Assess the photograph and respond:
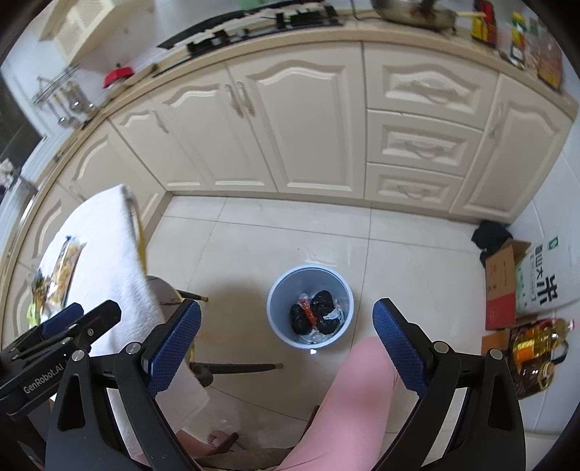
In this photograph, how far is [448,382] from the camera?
1.85 inches

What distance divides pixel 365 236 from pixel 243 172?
2.012 feet

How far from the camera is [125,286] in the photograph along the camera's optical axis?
19.9 centimetres

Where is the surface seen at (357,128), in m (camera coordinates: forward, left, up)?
(0.620, -0.229, 0.345)

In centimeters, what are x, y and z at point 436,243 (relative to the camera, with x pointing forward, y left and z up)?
(81.9, -66.6, -2.5)

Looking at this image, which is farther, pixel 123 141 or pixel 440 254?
pixel 123 141

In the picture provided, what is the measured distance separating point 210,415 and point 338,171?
3.722 feet

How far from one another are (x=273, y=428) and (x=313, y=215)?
945 millimetres

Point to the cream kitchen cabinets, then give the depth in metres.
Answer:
[297,127], 0.687 metres

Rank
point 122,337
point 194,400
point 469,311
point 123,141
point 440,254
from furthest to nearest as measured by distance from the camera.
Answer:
point 123,141 → point 440,254 → point 469,311 → point 194,400 → point 122,337

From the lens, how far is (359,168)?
30.44 inches

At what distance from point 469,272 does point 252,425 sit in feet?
3.577

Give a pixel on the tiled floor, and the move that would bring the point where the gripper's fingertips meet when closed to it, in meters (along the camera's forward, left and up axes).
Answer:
(276, 232), offset (0.911, 0.042, 0.062)

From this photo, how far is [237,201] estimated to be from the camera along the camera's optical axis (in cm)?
119.3

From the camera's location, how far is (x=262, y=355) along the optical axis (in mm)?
780

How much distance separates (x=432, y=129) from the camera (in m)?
0.512

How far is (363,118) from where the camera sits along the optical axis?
1.898 ft

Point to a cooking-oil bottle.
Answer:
(540, 348)

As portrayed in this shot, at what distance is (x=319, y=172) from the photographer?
0.856 meters

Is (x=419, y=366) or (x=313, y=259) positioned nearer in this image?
(x=419, y=366)
